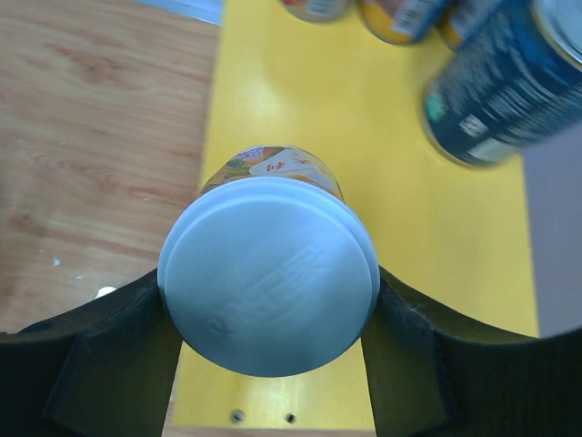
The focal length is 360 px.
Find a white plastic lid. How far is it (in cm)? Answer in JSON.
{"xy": [269, 272], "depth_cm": 10.0}
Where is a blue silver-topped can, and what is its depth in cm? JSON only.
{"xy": [507, 93], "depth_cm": 18.8}
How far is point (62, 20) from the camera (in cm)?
61.4
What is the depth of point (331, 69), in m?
0.264
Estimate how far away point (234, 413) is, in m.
0.204
